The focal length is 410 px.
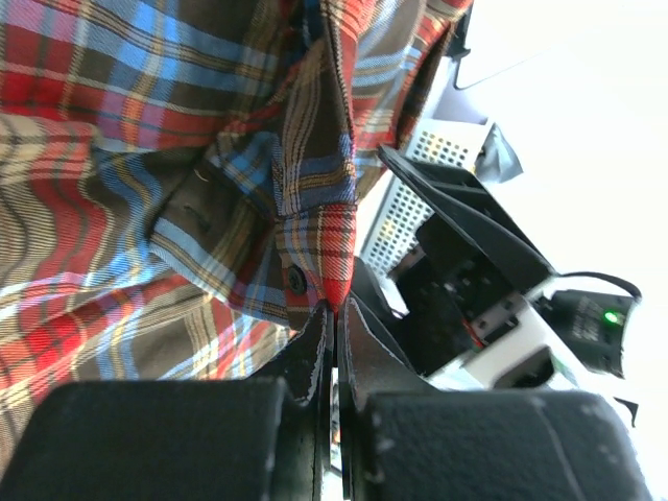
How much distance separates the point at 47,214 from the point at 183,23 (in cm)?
8.1

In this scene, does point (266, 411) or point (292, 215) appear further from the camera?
point (292, 215)

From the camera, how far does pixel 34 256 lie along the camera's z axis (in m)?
0.118

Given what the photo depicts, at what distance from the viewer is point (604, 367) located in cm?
25.9

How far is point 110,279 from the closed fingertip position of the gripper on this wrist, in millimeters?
91

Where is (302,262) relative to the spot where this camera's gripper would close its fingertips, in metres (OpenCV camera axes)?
(-0.014, -0.014, 0.016)

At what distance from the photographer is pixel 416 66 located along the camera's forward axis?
0.426 metres

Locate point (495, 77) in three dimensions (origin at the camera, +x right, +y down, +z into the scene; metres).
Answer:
(0.298, -0.335, 0.778)

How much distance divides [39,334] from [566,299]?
0.991ft

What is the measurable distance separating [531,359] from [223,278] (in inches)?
6.96

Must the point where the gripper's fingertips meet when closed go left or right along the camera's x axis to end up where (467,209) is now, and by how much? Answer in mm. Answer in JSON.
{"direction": "right", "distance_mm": 75}

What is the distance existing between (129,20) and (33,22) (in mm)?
28

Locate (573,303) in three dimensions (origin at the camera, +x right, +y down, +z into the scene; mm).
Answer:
(161, 35, 280)

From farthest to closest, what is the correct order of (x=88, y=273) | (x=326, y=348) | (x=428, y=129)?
(x=428, y=129)
(x=88, y=273)
(x=326, y=348)

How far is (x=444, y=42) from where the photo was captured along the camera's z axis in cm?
43.7

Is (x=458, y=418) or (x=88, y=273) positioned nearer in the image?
(x=458, y=418)

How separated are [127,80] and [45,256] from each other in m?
0.063

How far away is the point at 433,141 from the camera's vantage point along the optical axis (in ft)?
2.024

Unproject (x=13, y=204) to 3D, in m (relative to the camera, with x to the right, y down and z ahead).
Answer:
(-0.087, -0.013, 0.107)

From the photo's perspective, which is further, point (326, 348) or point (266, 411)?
point (326, 348)

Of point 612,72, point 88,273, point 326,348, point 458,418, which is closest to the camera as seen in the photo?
point 458,418

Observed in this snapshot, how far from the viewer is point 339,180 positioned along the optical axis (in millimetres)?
152

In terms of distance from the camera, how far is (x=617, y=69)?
71.0 centimetres

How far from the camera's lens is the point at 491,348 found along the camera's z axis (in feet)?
0.802

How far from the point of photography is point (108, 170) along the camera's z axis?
14.4cm

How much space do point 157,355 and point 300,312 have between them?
109mm

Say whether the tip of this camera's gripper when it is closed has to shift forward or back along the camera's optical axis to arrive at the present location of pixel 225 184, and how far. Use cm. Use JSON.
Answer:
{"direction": "forward", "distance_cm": 6.2}
